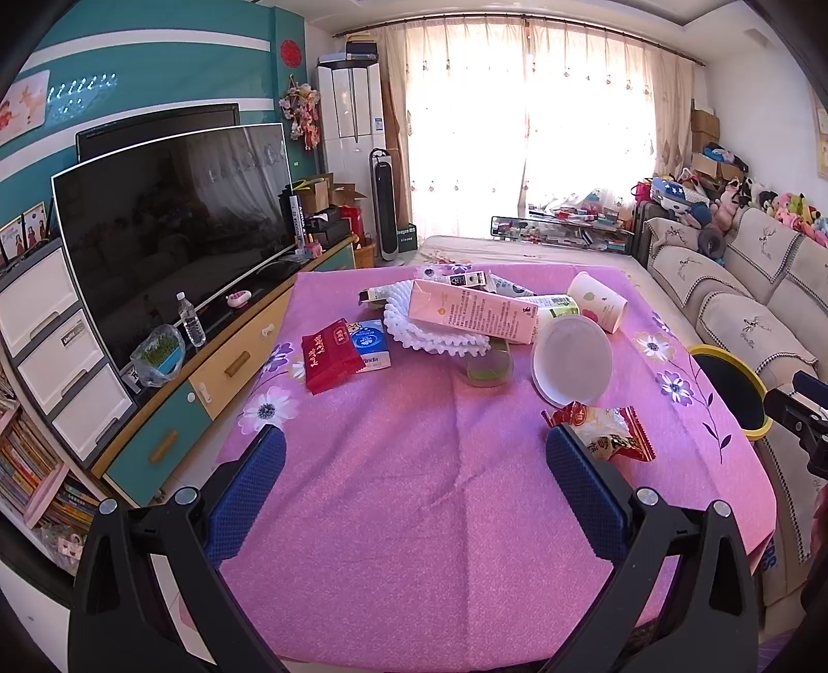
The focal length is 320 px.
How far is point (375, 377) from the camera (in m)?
0.36
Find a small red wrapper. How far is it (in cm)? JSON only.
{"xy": [331, 358], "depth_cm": 37.2}
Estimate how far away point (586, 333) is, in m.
0.29
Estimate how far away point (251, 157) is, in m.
1.42
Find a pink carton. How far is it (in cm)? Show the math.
Location: (464, 309)
Edges: (411, 297), (534, 324)
Apparent span = √((534 − 411)² + (324 − 297)²) = 126 px
Real span ≈ 12.7 cm
Depth = focal length × real span ÷ apparent span = 320 × 12.7 ÷ 126 = 32.3 cm
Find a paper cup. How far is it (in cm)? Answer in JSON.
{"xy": [602, 305], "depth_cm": 39.4}
